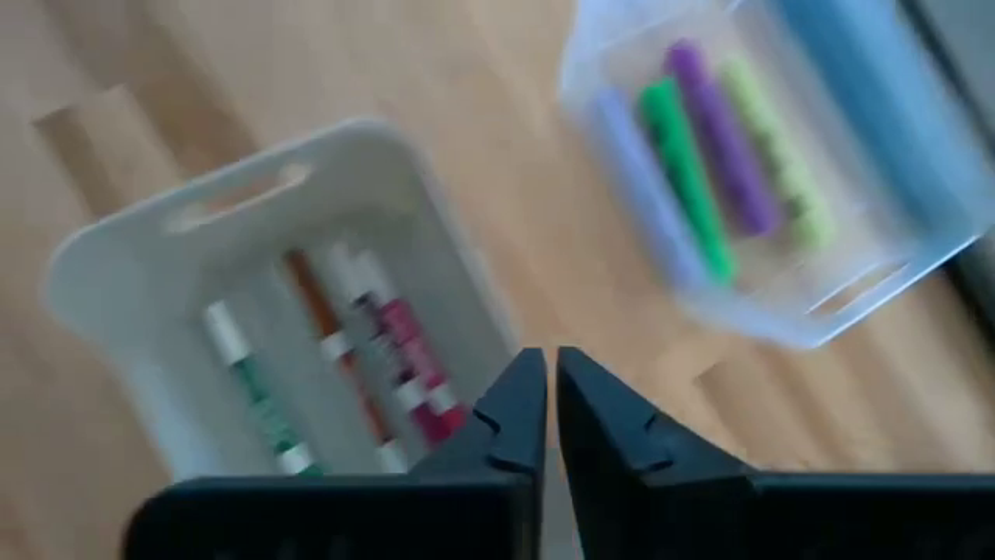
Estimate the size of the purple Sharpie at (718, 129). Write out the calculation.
Real span ≈ 12.5 cm
Endpoints: (676, 42), (769, 232)
Span in the image = √((769 - 676)² + (232 - 42)²) = 212 px
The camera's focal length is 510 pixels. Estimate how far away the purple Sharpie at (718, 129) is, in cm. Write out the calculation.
Distance from the camera = focal length · real span / span in the image = 510 · 12.5 / 212 = 30.1 cm
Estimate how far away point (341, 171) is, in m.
0.23
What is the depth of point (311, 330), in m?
0.25
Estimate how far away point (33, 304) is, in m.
0.23
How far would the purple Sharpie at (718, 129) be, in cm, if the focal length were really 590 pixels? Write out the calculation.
Distance from the camera = focal length · real span / span in the image = 590 · 12.5 / 212 = 34.8 cm
